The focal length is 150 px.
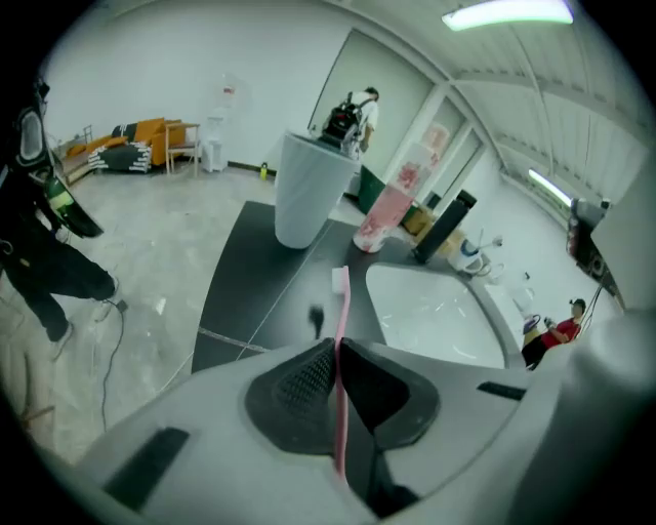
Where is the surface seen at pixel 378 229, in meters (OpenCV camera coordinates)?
(0.069, -0.052, 0.231)

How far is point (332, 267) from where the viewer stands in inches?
8.49

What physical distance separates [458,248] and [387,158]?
2814 millimetres

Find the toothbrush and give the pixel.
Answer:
(342, 305)

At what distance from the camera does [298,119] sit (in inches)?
66.57

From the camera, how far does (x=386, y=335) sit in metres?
0.17

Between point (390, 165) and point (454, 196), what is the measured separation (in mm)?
1914

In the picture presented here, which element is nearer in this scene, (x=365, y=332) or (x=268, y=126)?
(x=365, y=332)

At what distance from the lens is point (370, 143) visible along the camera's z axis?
219.5cm

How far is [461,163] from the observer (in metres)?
2.58

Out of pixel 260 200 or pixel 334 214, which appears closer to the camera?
pixel 260 200

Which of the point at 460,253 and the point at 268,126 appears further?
the point at 268,126

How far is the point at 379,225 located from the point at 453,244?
269.0 centimetres

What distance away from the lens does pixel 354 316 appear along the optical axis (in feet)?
0.57

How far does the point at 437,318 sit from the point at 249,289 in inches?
10.51

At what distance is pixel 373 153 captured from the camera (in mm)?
2333

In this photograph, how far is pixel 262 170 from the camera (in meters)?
1.91

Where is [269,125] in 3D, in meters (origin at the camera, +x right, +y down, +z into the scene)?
(-0.903, -1.917, 1.654)
